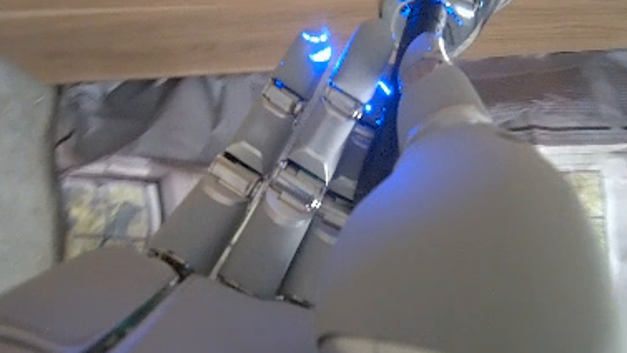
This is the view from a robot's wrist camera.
I want to know how far point x=562, y=80 is from the camera. Round it.
Point x=562, y=80 lies at roughly 63 centimetres from the camera.
So is point x=592, y=89 further from the camera than 50 centimetres, would you say?
yes
Estimate the camera's range to point x=102, y=5. Round it.
The distance from the camera to point x=102, y=5 is 45 centimetres.
Measure how far point x=90, y=15 and point x=60, y=24 are from each other. Round it.
The direct distance between point x=90, y=15 and point x=60, y=24 works out to 4 centimetres.
I want to know how far point x=60, y=24 is from the camera. Round it.
From the lens, point x=60, y=24 is about 47 centimetres away.
